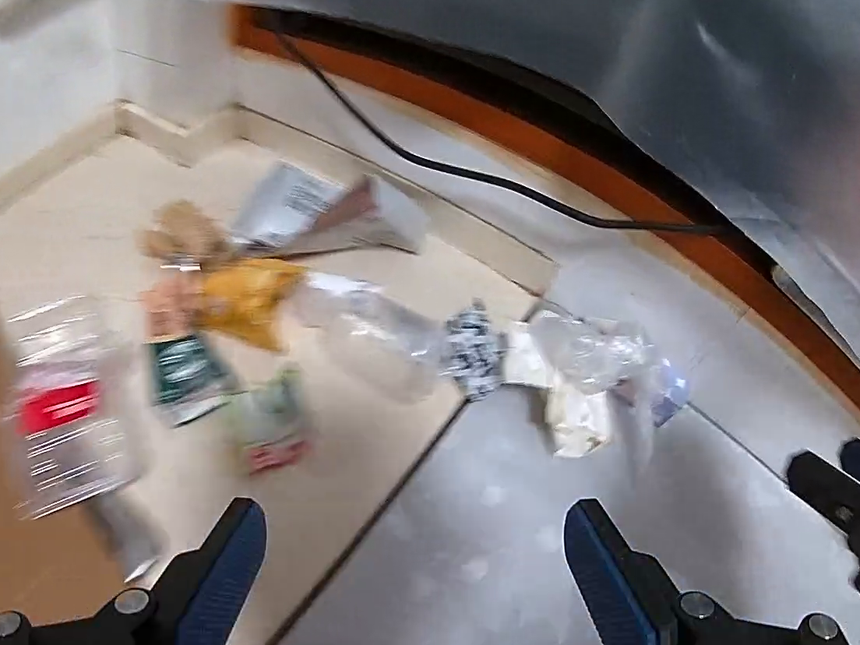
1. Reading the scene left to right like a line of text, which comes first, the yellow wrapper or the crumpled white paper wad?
the yellow wrapper
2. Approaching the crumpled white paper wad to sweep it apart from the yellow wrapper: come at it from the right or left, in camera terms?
left
